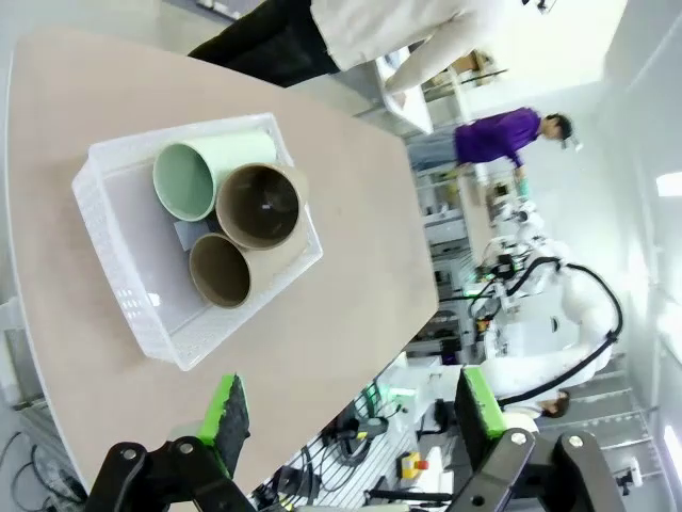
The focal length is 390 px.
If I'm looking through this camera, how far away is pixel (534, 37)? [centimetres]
about 337.8 centimetres

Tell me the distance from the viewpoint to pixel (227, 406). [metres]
about 0.125 metres

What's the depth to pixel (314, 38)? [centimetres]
about 98.9 centimetres

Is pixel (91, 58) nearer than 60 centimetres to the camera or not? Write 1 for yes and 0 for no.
1

